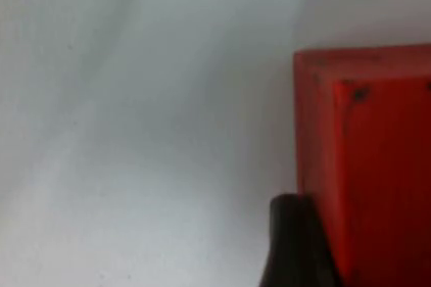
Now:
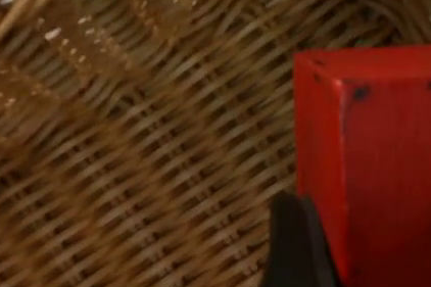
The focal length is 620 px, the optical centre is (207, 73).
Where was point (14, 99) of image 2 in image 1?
out of view
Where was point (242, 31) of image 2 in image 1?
out of view
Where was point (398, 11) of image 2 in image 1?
out of view
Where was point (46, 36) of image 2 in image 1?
out of view
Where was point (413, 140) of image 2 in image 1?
moved
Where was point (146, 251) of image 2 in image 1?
out of view
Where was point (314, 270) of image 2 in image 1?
on the gripper
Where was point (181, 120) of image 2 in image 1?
out of view
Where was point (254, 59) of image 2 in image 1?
out of view
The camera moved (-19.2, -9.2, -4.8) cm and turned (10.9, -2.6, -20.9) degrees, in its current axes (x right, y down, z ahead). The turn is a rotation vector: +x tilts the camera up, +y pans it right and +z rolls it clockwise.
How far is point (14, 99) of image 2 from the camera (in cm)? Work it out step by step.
Same point in image 1: out of view, so can't triangulate
Depth: about 18.5 cm
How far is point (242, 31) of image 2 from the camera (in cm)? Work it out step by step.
Same point in image 1: out of view, so can't triangulate
Depth: about 20.6 cm
